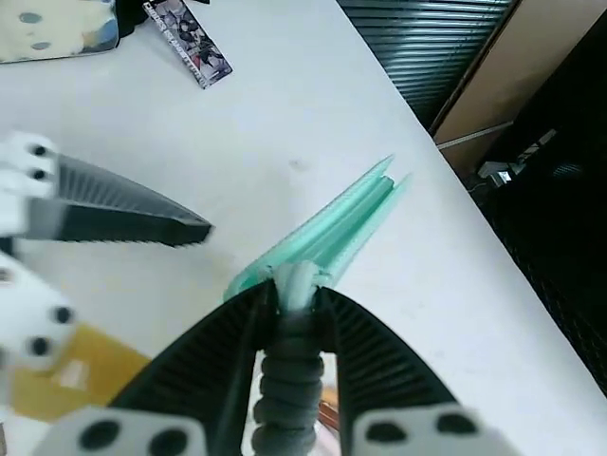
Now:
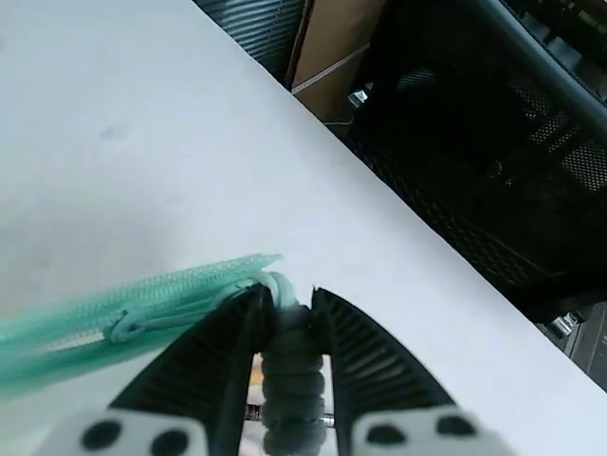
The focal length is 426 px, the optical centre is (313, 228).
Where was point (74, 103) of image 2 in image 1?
[309, 142]
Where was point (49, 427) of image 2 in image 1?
hidden
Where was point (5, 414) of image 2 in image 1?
hidden
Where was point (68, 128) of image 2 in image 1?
[300, 161]
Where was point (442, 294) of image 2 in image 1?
[580, 426]
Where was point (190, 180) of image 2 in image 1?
[377, 232]
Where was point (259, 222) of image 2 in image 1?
[424, 290]
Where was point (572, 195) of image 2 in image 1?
out of view
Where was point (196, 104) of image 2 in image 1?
[399, 168]
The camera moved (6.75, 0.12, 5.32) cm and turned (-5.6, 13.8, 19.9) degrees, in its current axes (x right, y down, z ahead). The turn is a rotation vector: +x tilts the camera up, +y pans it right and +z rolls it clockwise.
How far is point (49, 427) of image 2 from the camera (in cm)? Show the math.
Match in image 1: hidden, so can't triangulate
Depth by eye ≈ 27.2 cm
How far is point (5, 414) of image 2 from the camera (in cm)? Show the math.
Match in image 1: hidden, so can't triangulate
Depth by eye ≈ 26.5 cm
